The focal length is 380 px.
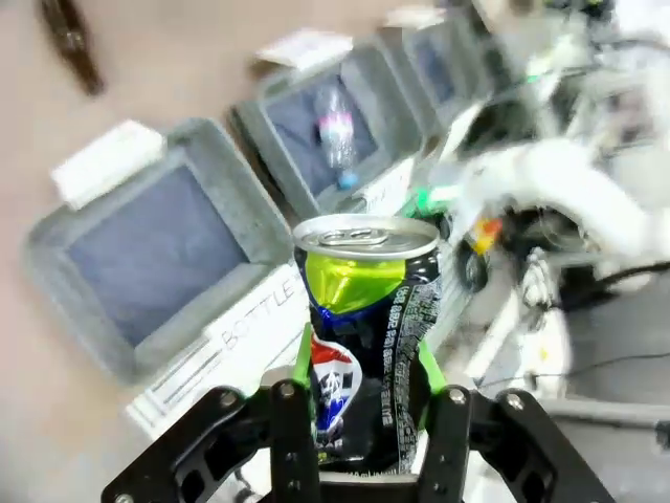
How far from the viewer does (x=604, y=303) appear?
250.5 centimetres

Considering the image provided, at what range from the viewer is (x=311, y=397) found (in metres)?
0.11

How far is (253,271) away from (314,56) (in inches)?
13.24

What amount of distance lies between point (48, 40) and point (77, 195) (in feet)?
0.88

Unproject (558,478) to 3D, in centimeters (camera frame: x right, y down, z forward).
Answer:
(5.5, 5.4, 7.1)

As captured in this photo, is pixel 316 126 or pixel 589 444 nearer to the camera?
pixel 316 126

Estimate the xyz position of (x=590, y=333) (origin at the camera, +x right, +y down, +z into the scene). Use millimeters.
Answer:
(2047, 612, 2512)

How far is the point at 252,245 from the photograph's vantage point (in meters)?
0.54

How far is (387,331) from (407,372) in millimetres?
18

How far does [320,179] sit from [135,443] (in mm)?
501

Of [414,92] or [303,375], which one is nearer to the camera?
[303,375]

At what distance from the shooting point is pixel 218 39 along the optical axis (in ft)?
1.71

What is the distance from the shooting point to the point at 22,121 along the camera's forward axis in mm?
351

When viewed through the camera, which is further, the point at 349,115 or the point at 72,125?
the point at 349,115

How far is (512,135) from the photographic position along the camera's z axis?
1919mm

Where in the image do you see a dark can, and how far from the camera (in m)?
(369, 283), 0.111 m

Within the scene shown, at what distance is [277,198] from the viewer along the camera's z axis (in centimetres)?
58.9

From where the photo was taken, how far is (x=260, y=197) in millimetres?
470
